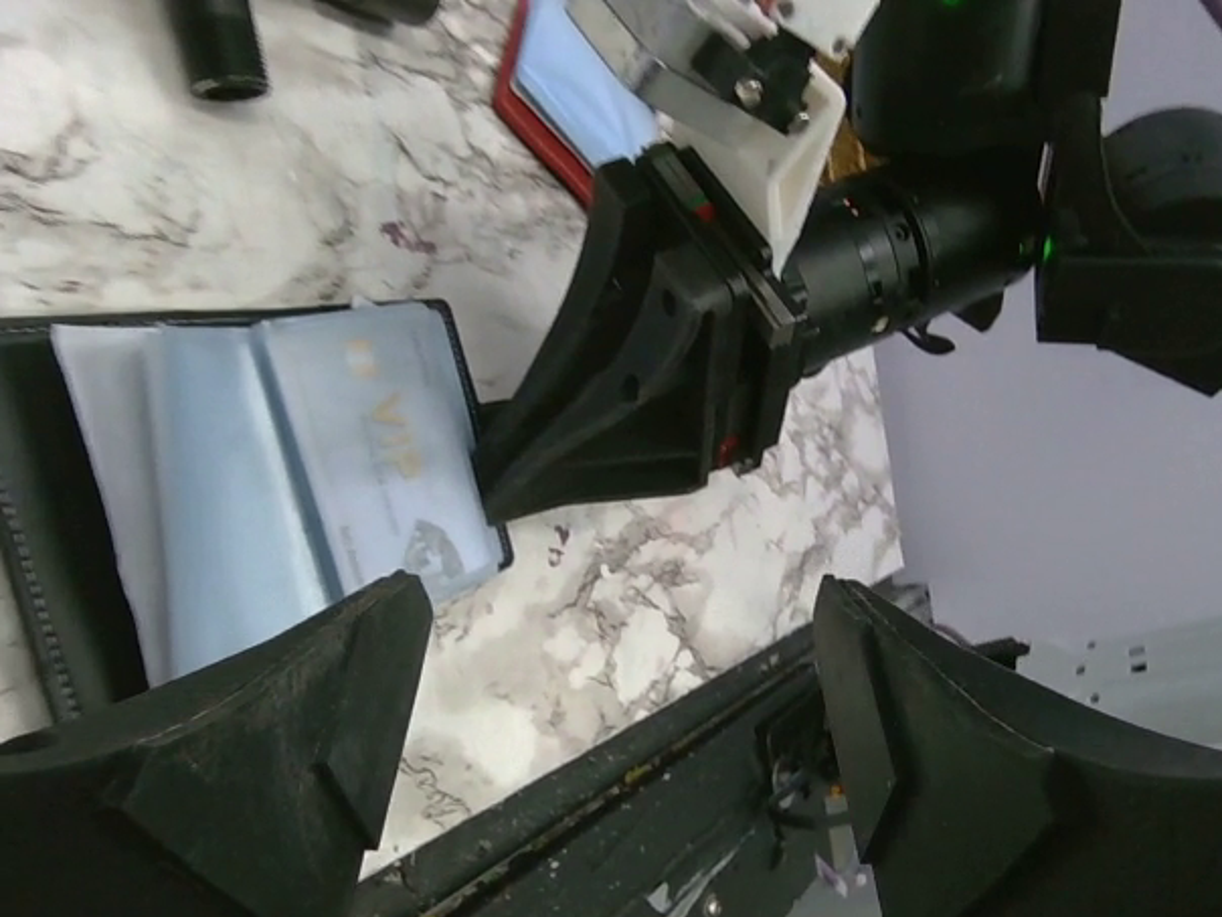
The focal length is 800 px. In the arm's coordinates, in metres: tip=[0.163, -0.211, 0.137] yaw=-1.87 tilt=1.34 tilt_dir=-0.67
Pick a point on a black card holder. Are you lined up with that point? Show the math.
Black card holder: at (55, 541)
Spot straight below the gripper: (249, 629)
Error right in the picture ≈ -0.048 m
Error up in the picture ≈ 0.016 m
Picture right, in the arm's axes = (cos(yaw), sin(yaw)) = (cos(-1.87), sin(-1.87)) = (-0.295, -0.956)
Picture up, in the arm's axes = (-sin(yaw), cos(yaw)) = (0.956, -0.295)
Move = error right × picture right + error up × picture up = -0.048 × (-0.295, -0.956) + 0.016 × (0.956, -0.295) = (0.029, 0.041) m
Goal = tip + move = (0.163, -0.211) + (0.029, 0.041) = (0.192, -0.170) m
Length of the move = √(0.029² + 0.041²) = 0.050 m
Lined up (within 0.02 m)? 0.050 ≥ 0.02, so no
